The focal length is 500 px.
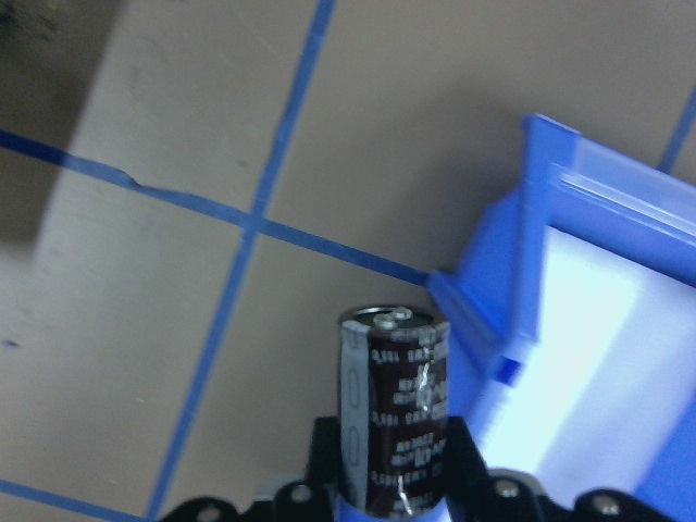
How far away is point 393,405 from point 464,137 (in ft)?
0.726

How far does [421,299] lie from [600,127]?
15.6 cm

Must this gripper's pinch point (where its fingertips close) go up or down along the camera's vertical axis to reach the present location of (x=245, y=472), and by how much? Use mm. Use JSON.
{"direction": "down", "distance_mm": 94}

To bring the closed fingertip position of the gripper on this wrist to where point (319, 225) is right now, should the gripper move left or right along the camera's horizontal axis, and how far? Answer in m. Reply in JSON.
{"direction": "left", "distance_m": 0.034}

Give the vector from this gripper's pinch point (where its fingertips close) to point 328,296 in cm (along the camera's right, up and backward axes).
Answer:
(-2.8, 3.4, -17.3)

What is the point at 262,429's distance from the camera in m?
0.353

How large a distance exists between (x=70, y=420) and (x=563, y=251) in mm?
353

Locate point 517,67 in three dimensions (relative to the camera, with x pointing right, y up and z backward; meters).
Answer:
(0.098, 0.115, -0.304)

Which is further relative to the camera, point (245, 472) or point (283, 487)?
point (245, 472)

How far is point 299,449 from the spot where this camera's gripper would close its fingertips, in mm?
218

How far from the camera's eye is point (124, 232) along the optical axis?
31.5 cm

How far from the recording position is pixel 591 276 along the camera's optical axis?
33.2cm

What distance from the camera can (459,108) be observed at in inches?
12.13

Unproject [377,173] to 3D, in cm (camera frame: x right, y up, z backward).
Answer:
(1.5, 5.3, -31.5)

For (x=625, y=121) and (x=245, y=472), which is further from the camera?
(x=245, y=472)

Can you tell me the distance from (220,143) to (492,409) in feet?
0.707

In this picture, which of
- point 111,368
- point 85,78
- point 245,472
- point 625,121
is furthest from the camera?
point 245,472

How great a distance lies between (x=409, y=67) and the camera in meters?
0.302

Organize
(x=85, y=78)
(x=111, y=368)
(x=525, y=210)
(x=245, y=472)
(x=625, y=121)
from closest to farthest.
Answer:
(x=525, y=210)
(x=85, y=78)
(x=625, y=121)
(x=111, y=368)
(x=245, y=472)

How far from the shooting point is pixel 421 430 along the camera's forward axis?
133 millimetres

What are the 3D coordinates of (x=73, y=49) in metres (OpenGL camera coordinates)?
(-0.159, 0.118, -0.282)

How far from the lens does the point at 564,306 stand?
336 mm

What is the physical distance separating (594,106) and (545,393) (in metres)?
0.193

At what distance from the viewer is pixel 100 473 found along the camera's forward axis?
35.6 centimetres

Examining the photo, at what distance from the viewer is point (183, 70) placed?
0.295 m

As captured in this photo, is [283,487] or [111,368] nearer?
[283,487]

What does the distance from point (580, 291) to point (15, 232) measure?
1.186 ft
